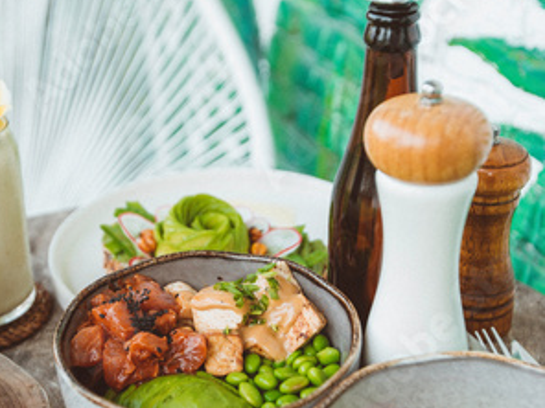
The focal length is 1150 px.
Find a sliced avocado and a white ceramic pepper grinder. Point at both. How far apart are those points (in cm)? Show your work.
Sliced avocado: pixel (185, 397), depth: about 63.2 cm
White ceramic pepper grinder: pixel (420, 217), depth: about 61.7 cm
Offset in the image plane: about 16.1 cm
Depth offset = 63.2 - 61.7 = 1.5 cm
Total distance = sqrt(offset in the image plane^2 + depth offset^2) = sqrt(16.1^2 + 1.5^2) = 16.2 cm
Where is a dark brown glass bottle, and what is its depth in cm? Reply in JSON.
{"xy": [376, 90], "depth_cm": 70.5}
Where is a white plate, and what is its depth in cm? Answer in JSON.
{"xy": [170, 190], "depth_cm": 95.4}
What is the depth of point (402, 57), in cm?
68.8
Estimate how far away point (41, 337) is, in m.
0.810
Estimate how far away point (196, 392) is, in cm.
63.6
